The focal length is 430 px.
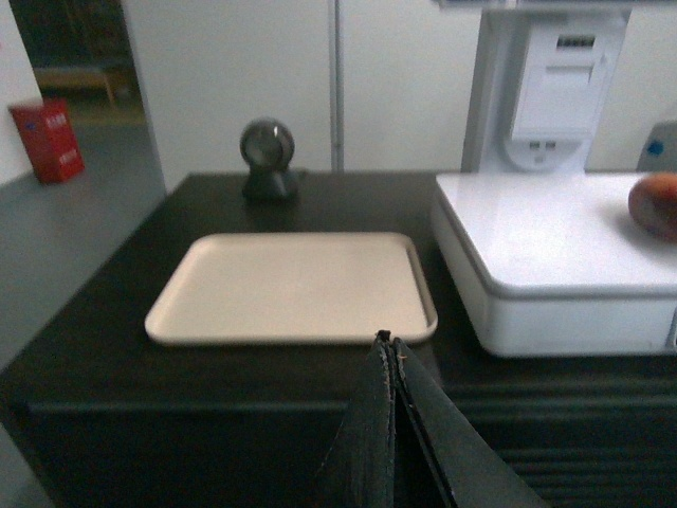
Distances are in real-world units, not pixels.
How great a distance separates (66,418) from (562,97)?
67.9cm

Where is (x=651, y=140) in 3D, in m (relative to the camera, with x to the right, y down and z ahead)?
(0.474, -0.192, 0.662)

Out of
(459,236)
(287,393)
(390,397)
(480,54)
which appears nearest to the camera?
(390,397)

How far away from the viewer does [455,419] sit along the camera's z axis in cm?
7.3

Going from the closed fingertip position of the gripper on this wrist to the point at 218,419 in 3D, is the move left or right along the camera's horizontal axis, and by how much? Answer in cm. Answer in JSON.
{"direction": "left", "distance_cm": 12.3}

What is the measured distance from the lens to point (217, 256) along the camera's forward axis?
1.864 feet

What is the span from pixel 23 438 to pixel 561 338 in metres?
0.495

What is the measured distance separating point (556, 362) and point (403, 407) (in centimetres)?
36.1

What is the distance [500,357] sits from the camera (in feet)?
1.301

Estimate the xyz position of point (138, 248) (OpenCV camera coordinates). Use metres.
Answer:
(-0.293, -0.021, 0.595)

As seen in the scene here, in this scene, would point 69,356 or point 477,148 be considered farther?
point 477,148

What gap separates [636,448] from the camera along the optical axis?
398 mm

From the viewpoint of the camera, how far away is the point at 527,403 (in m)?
0.369

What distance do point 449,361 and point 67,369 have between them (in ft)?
1.169

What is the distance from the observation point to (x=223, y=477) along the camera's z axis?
0.404 meters

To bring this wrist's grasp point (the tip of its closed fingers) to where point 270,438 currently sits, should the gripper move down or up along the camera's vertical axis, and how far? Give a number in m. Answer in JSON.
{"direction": "down", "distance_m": 0.136}

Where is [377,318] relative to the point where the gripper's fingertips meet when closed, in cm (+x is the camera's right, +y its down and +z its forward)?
(2.2, 3.5, 34.8)

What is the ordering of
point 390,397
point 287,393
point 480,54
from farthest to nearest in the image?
1. point 480,54
2. point 287,393
3. point 390,397

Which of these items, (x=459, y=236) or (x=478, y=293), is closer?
(x=478, y=293)

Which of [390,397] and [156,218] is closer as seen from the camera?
[390,397]

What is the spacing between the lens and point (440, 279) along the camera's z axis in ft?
1.686

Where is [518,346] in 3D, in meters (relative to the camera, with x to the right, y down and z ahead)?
(0.149, 0.073, 0.370)

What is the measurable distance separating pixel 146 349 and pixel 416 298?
28.4 cm

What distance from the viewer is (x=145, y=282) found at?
52.1 centimetres

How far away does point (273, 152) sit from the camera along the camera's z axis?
27.78 inches

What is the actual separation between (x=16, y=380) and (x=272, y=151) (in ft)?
1.531

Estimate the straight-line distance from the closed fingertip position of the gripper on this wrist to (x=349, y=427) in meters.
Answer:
0.030
